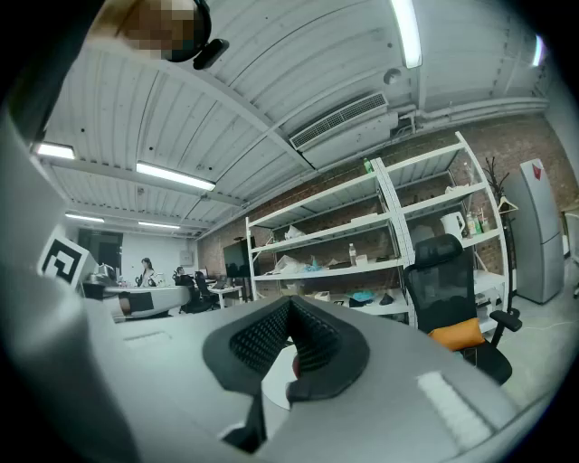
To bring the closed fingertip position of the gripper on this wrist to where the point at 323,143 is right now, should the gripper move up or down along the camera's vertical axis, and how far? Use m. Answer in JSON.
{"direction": "up", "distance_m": 1.094}

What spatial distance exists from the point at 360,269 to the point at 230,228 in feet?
10.96

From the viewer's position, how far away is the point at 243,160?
1.97 metres

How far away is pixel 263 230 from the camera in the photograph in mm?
2716

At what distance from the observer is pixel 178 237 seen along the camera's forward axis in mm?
4405

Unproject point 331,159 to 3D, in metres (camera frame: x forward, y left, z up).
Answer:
(1.784, -0.572, 0.982)

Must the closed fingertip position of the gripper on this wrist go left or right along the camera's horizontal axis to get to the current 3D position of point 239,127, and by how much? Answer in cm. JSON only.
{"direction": "left", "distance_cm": 63.1}

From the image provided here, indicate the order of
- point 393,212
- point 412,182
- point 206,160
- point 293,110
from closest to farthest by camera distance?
1. point 393,212
2. point 293,110
3. point 412,182
4. point 206,160

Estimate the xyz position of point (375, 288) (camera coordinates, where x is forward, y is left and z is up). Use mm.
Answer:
(1466, -1058, -762)

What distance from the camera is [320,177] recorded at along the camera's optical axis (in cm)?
207.7

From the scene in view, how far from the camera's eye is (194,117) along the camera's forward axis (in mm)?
1083

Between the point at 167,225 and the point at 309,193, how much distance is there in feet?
12.62

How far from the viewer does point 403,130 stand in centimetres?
124.8

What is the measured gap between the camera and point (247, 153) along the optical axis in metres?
1.84

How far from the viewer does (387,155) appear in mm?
1490

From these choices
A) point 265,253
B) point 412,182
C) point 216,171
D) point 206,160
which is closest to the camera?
point 412,182

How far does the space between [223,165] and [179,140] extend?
75.7 centimetres

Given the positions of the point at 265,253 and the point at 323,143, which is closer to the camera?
the point at 323,143

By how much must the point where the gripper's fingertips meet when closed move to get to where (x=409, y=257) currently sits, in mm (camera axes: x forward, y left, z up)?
(766, -945, -178)

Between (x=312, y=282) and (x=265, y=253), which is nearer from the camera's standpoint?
(x=312, y=282)

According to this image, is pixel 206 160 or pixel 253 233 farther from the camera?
pixel 253 233

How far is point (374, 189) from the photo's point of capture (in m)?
1.43

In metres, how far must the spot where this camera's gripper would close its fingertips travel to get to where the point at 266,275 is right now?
1.88

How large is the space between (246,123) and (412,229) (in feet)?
7.60

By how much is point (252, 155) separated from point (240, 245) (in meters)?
1.58

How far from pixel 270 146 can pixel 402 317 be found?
2.81m

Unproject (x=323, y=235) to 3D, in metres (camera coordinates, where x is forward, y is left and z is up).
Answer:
(1.333, -0.318, -0.073)
